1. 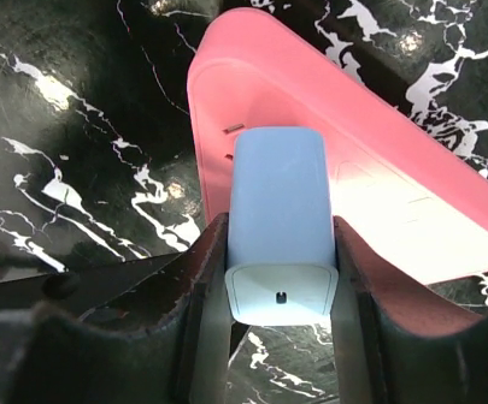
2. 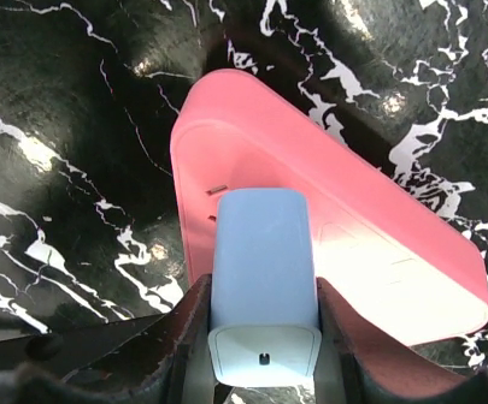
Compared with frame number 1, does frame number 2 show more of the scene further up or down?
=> Up
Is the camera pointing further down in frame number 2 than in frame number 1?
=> No
